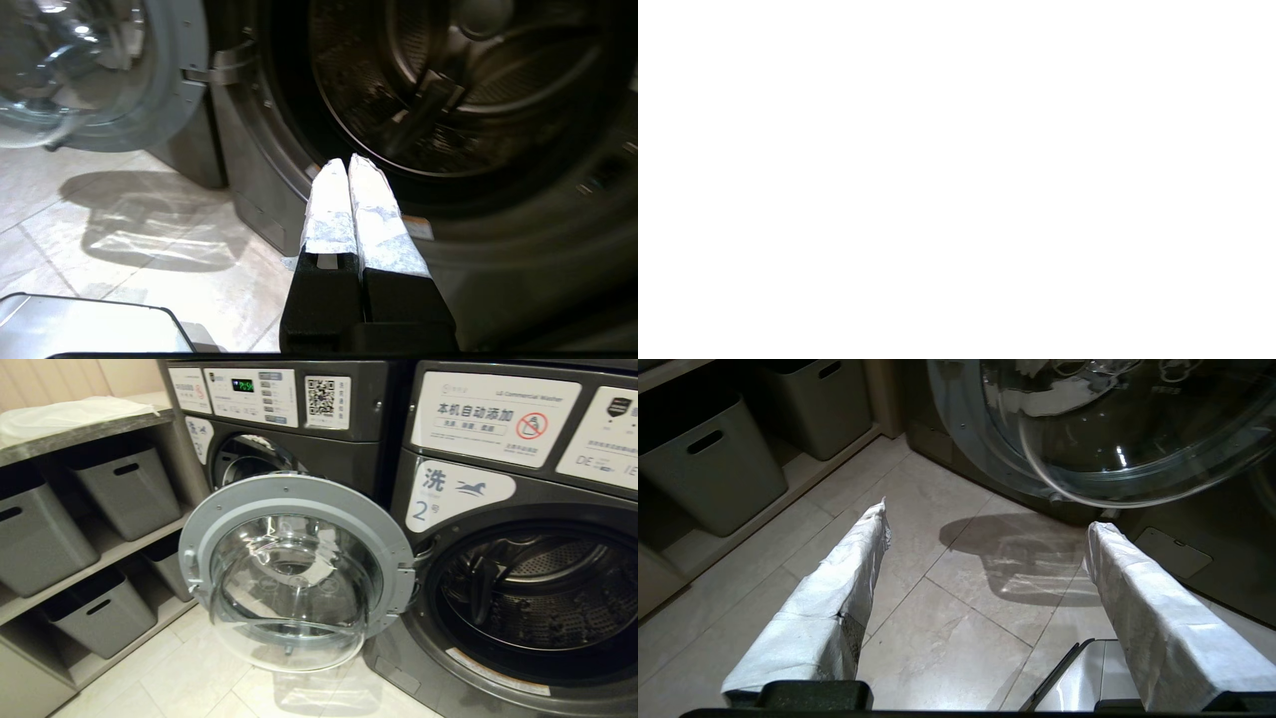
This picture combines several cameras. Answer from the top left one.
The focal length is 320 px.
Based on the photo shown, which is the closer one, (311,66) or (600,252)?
(600,252)

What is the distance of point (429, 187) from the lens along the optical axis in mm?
541

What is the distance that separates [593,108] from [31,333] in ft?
2.493

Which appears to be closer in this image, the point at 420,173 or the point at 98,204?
the point at 420,173

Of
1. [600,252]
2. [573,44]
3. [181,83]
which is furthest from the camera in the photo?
[573,44]

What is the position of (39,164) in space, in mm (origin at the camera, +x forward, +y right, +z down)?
(972, -861, -49)

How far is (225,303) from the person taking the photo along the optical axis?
2.506 feet

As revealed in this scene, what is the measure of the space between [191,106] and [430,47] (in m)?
0.655

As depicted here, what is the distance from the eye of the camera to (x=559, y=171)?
0.352 m

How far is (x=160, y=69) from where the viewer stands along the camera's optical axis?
47.6 centimetres

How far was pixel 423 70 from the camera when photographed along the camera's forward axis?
895 millimetres

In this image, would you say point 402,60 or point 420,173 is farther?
point 402,60

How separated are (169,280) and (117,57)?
543mm

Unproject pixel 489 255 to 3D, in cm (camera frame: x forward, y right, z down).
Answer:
(45.2, 23.9, 10.8)

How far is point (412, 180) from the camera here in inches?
22.26

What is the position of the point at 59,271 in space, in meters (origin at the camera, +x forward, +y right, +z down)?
(0.776, -0.638, 0.224)

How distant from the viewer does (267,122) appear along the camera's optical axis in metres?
0.590

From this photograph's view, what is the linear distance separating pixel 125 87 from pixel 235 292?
515 millimetres

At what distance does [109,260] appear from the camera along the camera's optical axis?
0.803 meters

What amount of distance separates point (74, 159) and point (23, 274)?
373mm

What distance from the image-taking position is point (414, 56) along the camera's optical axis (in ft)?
2.898

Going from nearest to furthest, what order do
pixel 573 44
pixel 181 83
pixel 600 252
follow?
pixel 600 252 < pixel 181 83 < pixel 573 44

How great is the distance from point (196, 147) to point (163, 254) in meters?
0.290
